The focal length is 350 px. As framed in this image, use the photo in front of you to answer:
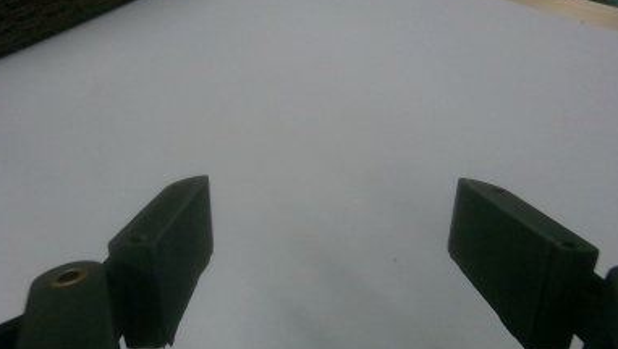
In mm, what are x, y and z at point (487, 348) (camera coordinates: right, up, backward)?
(84, -82, -167)

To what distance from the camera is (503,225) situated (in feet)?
0.263

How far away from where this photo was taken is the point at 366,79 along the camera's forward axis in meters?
0.293

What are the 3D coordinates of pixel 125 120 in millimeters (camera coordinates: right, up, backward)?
(-143, 42, -269)

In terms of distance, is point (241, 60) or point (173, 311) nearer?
point (173, 311)

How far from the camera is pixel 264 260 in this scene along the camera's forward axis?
19.5 centimetres

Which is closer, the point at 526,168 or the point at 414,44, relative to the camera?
the point at 526,168

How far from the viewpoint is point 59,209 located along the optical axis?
220 millimetres

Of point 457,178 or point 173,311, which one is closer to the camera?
point 173,311

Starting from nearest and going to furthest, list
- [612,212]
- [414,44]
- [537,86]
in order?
1. [612,212]
2. [537,86]
3. [414,44]

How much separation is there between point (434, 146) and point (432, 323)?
0.395 feet

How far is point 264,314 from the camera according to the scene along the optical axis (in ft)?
0.582

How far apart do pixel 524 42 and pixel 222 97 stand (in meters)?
0.275

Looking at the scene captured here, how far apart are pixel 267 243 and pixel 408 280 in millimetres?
79

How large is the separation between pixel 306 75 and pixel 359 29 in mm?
87

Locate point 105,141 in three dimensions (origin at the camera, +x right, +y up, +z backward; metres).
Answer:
(-0.151, 0.025, -0.256)

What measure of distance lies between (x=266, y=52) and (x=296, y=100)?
75 mm

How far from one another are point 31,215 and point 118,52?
0.181 metres

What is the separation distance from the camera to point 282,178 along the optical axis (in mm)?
231

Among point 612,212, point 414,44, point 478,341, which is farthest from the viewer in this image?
point 414,44

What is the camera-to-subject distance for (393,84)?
0.288m

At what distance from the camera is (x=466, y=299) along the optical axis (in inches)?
7.13

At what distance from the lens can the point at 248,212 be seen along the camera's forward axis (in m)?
0.215
